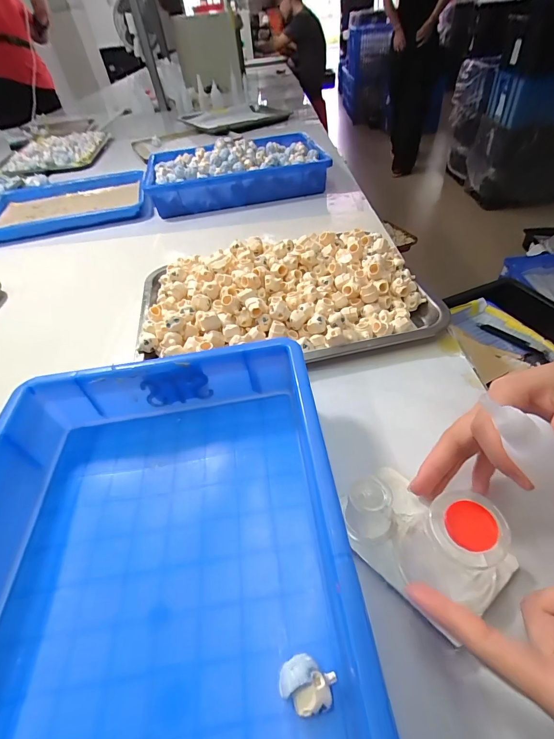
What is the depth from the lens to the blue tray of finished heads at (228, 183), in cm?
75.8
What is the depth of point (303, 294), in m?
0.399
